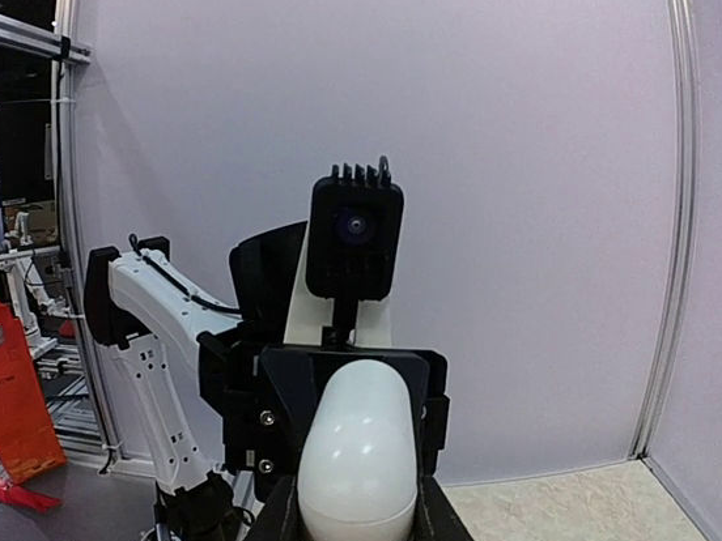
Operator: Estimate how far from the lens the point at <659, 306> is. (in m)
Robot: ~0.677 m
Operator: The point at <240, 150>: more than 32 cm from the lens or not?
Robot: Yes
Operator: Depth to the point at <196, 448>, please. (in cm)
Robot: ~49.3 cm
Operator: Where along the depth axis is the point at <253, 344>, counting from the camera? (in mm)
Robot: ~194 mm
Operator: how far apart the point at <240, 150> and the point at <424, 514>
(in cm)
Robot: ~61.0 cm
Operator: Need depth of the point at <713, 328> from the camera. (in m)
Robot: ~0.564 m
